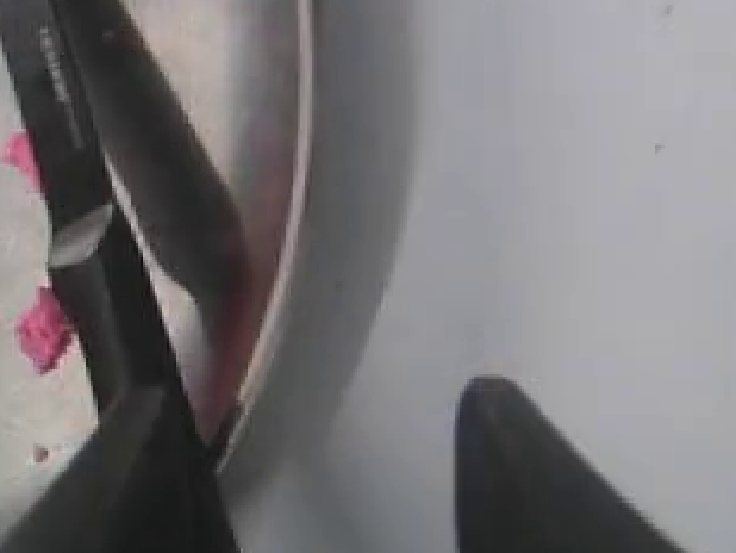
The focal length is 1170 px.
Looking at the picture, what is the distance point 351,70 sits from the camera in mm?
212

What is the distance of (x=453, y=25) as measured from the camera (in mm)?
204

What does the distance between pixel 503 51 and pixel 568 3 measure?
0.043ft

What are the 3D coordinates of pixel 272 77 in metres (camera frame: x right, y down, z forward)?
(-0.017, -0.036, 0.212)

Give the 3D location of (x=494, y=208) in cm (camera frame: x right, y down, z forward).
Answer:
(2.2, -1.2, 20.5)

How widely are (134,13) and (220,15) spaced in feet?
0.064

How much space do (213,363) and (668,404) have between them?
0.271ft

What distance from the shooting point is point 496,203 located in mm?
204

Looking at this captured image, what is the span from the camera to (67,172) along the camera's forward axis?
0.739 ft

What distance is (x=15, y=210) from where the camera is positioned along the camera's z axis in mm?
243

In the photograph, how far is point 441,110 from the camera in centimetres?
20.6

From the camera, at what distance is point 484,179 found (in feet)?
0.672

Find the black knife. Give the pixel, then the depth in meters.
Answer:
(44, 94), 0.226 meters

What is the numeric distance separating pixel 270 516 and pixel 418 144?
0.259 ft

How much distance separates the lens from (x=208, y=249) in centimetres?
22.2
